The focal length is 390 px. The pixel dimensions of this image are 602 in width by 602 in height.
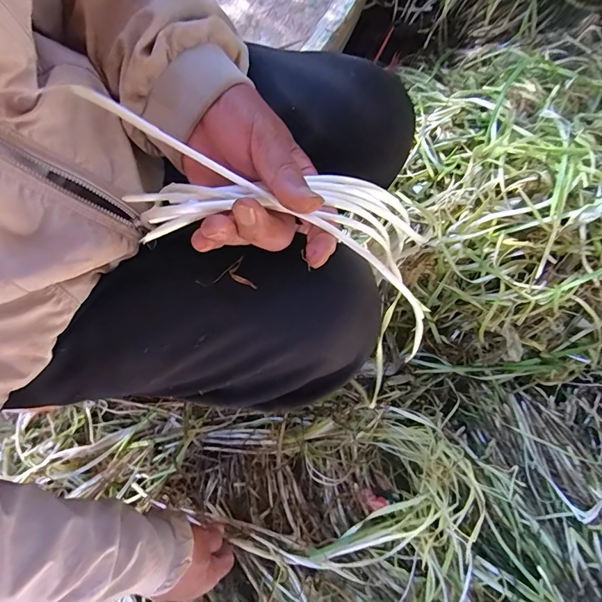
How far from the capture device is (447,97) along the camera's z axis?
67.3 cm

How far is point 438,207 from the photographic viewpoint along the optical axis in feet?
1.99

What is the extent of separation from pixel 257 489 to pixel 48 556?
0.32 meters

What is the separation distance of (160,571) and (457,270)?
0.53m

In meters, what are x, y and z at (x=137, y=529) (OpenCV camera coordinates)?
(-0.174, 0.242, 0.413)

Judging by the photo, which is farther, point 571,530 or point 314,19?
point 314,19

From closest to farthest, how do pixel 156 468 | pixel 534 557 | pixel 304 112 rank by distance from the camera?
pixel 304 112
pixel 534 557
pixel 156 468

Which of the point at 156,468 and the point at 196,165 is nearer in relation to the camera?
the point at 196,165

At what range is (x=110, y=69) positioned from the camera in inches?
10.60

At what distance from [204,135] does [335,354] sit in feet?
0.62

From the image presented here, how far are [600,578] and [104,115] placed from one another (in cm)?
78.9

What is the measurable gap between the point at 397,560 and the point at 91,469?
0.52m

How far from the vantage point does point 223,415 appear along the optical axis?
689 mm

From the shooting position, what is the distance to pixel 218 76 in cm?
26.5

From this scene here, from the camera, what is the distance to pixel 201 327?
30.5 centimetres

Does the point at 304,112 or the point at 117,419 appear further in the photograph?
the point at 117,419

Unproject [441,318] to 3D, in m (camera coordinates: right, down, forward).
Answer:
(0.237, 0.029, 0.655)

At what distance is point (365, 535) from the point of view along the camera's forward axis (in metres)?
0.54

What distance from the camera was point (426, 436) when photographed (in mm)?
600

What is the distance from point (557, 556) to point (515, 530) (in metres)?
0.06

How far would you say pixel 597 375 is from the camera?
661 millimetres

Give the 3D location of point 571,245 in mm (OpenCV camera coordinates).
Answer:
(366, -75, 528)

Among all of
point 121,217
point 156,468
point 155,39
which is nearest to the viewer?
point 155,39
